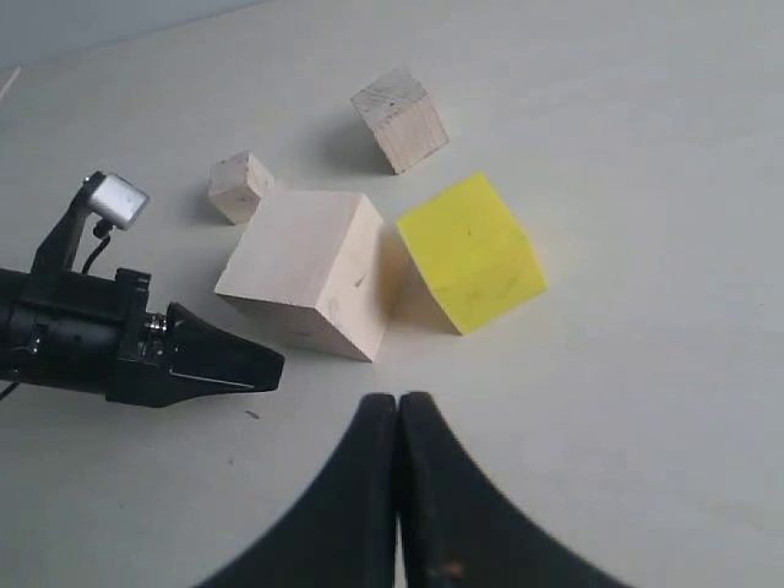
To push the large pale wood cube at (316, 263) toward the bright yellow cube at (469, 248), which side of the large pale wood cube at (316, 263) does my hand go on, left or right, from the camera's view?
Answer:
left
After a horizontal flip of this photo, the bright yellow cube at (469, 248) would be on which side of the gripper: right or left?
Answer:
left
